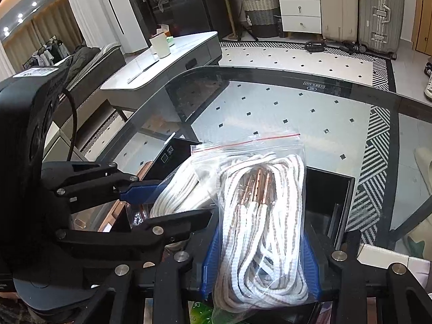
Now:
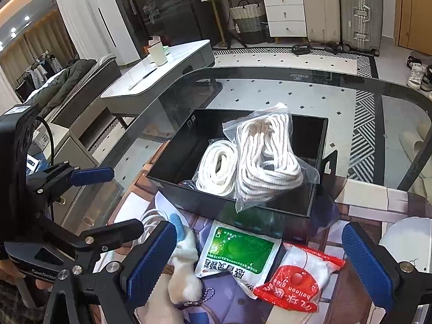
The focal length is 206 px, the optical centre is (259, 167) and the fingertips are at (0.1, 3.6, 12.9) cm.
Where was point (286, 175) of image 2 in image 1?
[287, 303]
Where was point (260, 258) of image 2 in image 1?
out of view
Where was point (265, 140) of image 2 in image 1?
[262, 227]
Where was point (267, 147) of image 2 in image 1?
[265, 242]
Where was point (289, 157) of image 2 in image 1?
[295, 268]
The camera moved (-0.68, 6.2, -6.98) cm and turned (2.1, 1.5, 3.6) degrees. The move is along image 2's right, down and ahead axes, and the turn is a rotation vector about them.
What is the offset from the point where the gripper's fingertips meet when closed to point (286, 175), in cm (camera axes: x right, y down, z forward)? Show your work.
Same point in image 1: (287, 303)
Lens distortion: too large to triangulate
Depth ≈ 15.4 cm
Right of the camera = (x - centre x) × depth / focal length = (286 - 259) × 15.4 / 206 = 2.0 cm
Down from the camera = (y - centre y) × depth / focal length = (175 - 167) × 15.4 / 206 = 0.6 cm
From the fingertips = (right, down, depth) - fingertips = (2.0, 0.6, 15.4) - (0.1, 3.6, 12.9) = (1.9, -3.0, 2.5) cm
Between the fingers? no
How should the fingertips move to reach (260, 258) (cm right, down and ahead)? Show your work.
Same point in image 1: out of view, so can't triangulate
Depth ≈ 19.6 cm
Right of the camera ≈ 0.1 cm
Down from the camera ≈ 9.3 cm
From the fingertips = (right, down, depth) - fingertips = (0.1, 9.3, 19.6) - (0.1, 3.6, 12.9) = (0.0, 5.7, 6.7) cm
Between the fingers? no
